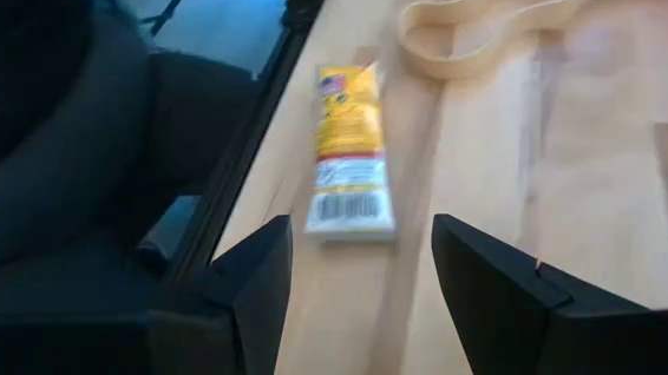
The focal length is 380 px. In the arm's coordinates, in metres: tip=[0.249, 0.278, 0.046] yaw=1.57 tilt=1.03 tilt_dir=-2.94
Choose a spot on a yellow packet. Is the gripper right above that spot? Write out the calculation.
Yellow packet: pixel (351, 215)
Going straight down, the gripper lands at: (402, 285)
Gap right in the image ≈ -0.015 m
Gap up in the image ≈ 0.024 m
Image right, in the arm's axes = (cos(yaw), sin(yaw)) = (cos(1.57), sin(1.57)) = (0.001, 1.000)
Image up, in the arm's axes = (-sin(yaw), cos(yaw)) = (-1.000, 0.001)
Move = gap right * image right + gap up * image up = -0.015 * (0.001, 1.000) + 0.024 * (-1.000, 0.001) = (-0.024, -0.015) m
Goal = tip + move = (0.249, 0.278) + (-0.024, -0.015) = (0.225, 0.263) m
Distance to move = sqrt((-0.024)^2 + (-0.015)^2) = 0.028 m
Lined up (within 0.02 m)? 0.028 >= 0.02, so no
